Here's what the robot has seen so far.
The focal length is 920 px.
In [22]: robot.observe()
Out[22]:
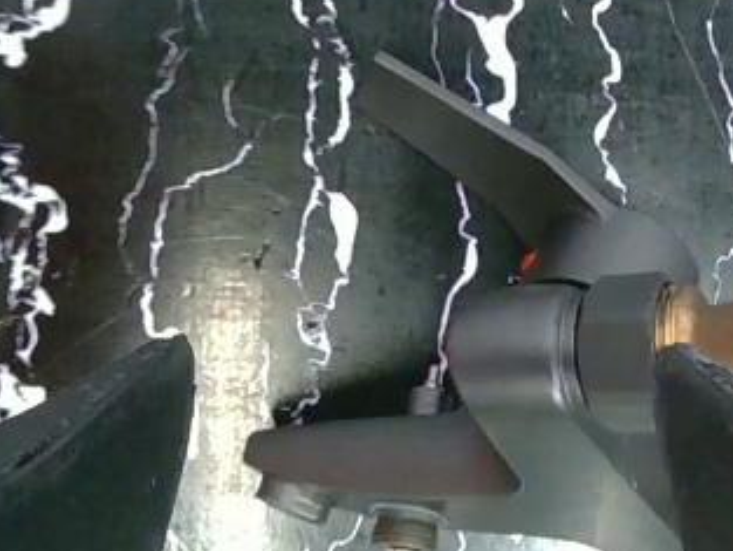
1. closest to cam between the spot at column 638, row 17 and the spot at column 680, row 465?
The spot at column 680, row 465
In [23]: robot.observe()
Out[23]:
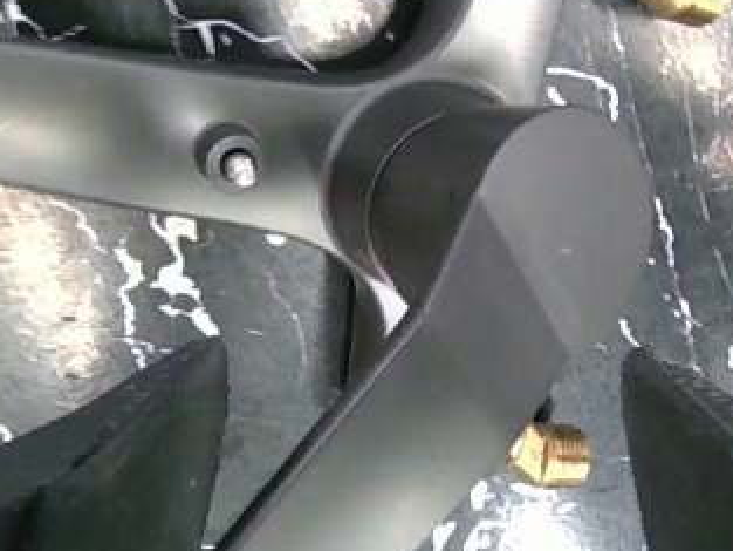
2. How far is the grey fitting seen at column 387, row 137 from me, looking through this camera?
20.1 centimeters
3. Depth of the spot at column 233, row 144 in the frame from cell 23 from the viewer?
20.6 centimeters
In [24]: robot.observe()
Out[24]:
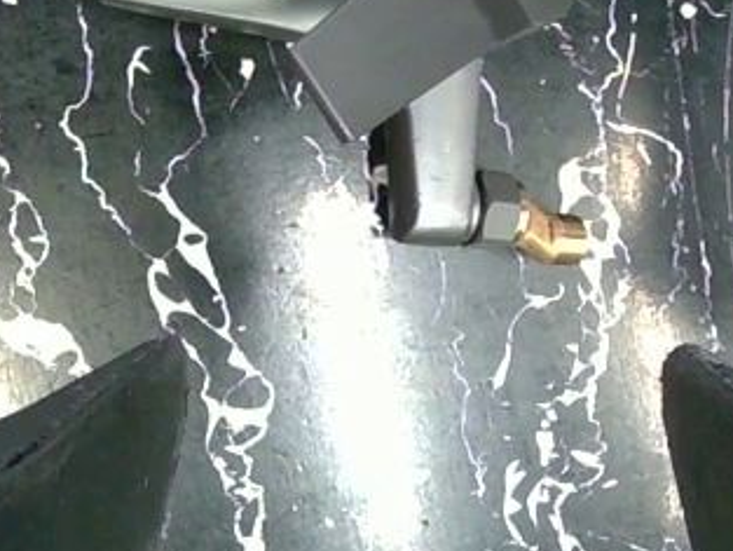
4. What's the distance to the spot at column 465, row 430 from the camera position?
37.0 centimeters
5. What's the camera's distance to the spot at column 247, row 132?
34.1 centimeters
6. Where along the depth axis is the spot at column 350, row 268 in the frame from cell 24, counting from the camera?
35.4 centimeters
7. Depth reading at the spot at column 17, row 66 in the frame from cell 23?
19.5 centimeters
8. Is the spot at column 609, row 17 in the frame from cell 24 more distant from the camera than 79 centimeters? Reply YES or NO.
NO
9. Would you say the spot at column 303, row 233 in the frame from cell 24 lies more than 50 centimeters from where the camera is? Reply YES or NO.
NO
